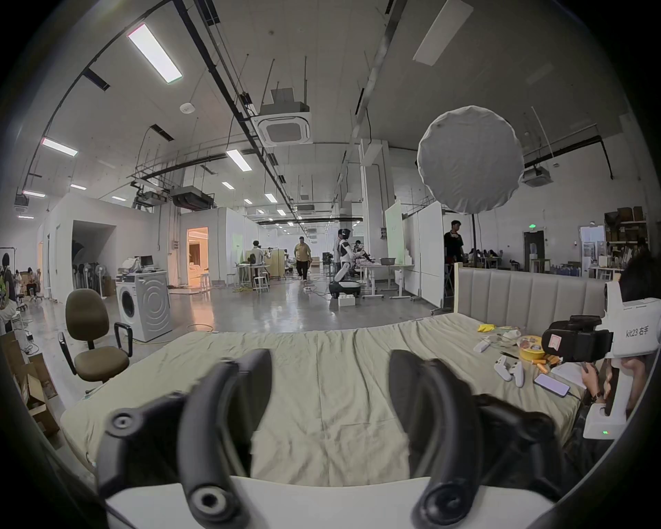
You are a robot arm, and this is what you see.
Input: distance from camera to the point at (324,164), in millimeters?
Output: 7209mm.
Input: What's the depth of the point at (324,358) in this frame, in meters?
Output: 0.829m.
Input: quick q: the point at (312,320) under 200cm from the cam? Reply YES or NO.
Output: NO.
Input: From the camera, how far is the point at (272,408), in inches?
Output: 19.2in.
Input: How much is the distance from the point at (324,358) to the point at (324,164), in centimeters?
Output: 779.6cm.
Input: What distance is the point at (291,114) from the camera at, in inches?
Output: 98.2in.
